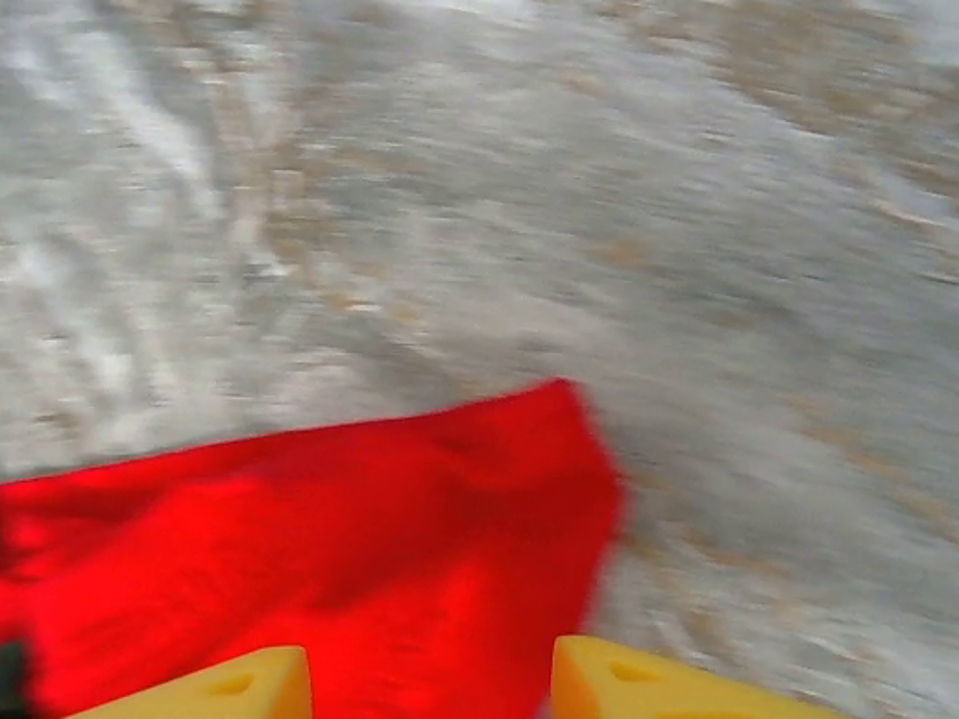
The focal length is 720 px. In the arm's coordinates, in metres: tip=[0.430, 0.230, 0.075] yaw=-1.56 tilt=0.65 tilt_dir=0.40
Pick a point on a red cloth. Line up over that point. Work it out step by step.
Red cloth: pixel (422, 549)
Where the gripper would land: (500, 617)
Offset right in the picture ~ -0.015 m
Offset up in the picture ~ 0.014 m
Picture right, in the arm's axes = (cos(yaw), sin(yaw)) = (cos(-1.56), sin(-1.56)) = (0.011, -1.000)
Picture up, in the arm's axes = (-sin(yaw), cos(yaw)) = (1.000, 0.011)
Move = offset right * picture right + offset up * picture up = -0.015 * (0.011, -1.000) + 0.014 * (1.000, 0.011) = (0.014, 0.015) m
New position = tip + move = (0.430, 0.230) + (0.014, 0.015) = (0.444, 0.245) m
Length of the move = sqrt(0.014**2 + 0.015**2) = 0.021 m
Lined up to begin with (within 0.02 m)? 0.021 >= 0.02, so no
